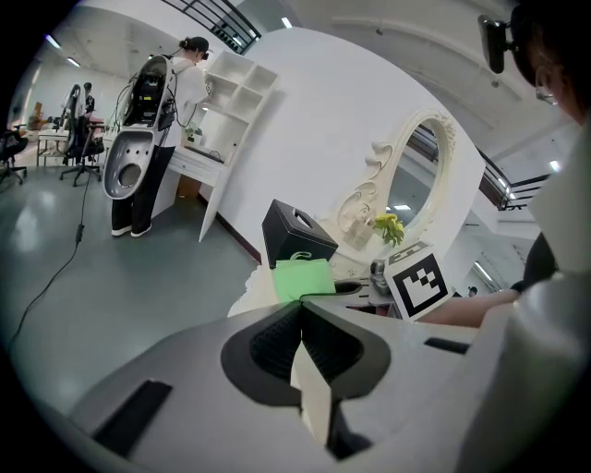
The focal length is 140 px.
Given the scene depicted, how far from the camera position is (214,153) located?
1348mm

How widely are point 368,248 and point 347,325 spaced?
0.42m

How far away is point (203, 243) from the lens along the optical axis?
4.214 ft

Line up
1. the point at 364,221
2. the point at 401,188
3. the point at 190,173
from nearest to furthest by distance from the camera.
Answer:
1. the point at 364,221
2. the point at 190,173
3. the point at 401,188

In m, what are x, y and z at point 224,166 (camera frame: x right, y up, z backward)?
(-0.716, 0.676, -1.217)

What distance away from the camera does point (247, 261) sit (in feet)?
4.72

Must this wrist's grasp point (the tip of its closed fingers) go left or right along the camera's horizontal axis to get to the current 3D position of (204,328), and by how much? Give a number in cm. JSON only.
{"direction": "left", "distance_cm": 5.6}

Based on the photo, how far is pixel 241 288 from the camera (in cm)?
112.6

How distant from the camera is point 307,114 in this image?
118.5cm

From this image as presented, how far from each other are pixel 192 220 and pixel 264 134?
1.31m

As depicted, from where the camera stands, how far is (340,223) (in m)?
0.41

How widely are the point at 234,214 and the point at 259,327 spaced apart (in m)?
1.75

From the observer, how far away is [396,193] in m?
2.69

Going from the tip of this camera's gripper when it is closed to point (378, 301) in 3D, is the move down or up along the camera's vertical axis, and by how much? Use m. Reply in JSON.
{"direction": "down", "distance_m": 0.022}

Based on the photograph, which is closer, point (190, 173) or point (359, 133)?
point (190, 173)

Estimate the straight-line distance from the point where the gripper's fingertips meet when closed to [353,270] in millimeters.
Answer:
291

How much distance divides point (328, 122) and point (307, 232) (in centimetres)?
145.8

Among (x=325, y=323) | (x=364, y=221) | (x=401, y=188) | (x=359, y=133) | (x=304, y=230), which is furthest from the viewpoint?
(x=401, y=188)

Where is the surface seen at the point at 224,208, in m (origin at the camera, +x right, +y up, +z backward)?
(-0.918, 0.335, -1.646)

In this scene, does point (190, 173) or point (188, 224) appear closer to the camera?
point (190, 173)

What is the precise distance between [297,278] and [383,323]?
15.6 cm

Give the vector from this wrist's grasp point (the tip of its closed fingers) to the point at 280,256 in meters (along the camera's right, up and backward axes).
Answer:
(-0.038, 0.013, -0.142)

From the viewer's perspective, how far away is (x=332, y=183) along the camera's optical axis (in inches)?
48.86

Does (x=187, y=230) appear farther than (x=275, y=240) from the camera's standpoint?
Yes

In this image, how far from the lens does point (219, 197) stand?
144.8cm

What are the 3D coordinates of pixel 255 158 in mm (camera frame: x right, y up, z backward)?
(-470, 865, -1431)

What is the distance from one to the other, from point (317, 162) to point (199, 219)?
5.074ft
